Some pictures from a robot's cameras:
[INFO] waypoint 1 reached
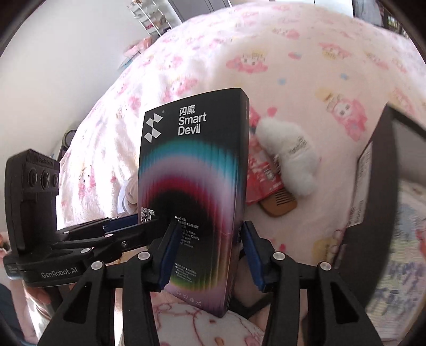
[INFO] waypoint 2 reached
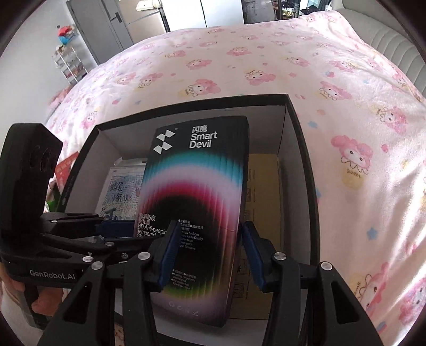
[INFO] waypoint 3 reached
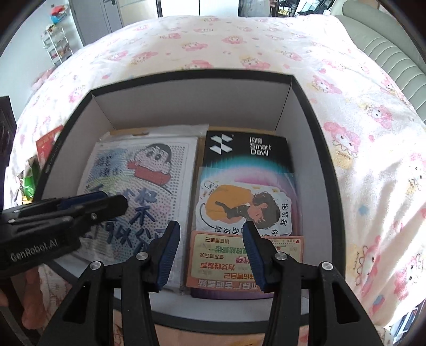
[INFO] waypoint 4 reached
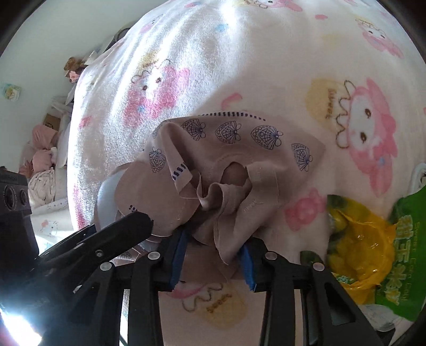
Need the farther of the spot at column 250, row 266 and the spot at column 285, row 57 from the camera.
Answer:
The spot at column 285, row 57, I'd say.
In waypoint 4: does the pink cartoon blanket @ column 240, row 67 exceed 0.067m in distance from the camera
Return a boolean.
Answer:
true
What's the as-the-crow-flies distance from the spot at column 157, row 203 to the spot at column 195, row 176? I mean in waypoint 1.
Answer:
It comes to 0.044m.
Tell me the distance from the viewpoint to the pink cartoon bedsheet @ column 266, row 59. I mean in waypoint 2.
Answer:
It's 0.380m away.
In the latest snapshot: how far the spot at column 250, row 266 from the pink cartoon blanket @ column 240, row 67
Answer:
My estimate is 0.142m.
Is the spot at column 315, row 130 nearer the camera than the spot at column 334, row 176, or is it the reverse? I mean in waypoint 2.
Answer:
The spot at column 334, row 176 is closer.
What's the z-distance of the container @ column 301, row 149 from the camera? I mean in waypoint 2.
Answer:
Around 0.123m.
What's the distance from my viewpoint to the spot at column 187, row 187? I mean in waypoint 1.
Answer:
It's about 0.116m away.
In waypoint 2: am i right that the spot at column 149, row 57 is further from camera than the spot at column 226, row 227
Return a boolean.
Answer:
true
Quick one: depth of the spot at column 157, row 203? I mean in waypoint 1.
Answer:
Somewhere near 0.131m.
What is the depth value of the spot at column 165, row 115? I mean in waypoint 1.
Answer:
Looks like 0.127m.
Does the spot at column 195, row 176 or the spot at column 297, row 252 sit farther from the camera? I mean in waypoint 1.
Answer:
The spot at column 297, row 252.
